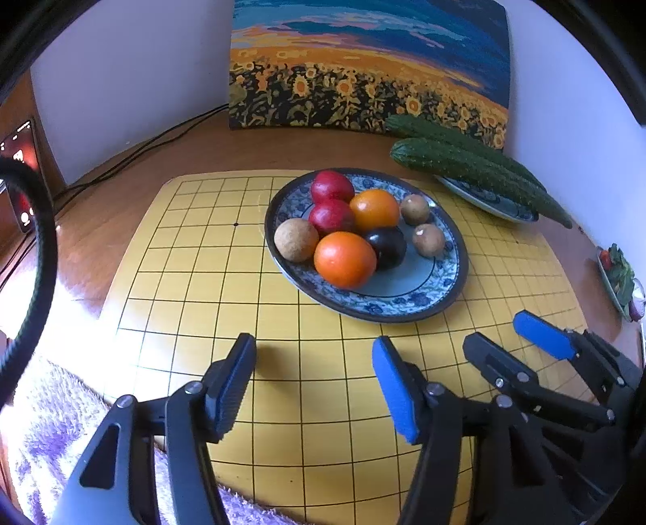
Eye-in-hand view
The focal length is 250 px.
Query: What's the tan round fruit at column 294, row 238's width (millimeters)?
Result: Around 24 millimeters.
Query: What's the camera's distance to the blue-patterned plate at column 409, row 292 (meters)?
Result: Around 0.148 meters.
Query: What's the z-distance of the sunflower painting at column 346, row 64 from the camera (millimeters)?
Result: Around 256 millimeters.
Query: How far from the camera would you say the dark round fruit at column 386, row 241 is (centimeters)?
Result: Around 14.1 centimeters.
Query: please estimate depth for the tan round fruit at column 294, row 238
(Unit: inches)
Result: Around 5.4 inches.
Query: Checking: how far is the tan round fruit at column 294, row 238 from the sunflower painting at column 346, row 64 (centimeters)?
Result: Around 30.9 centimeters.
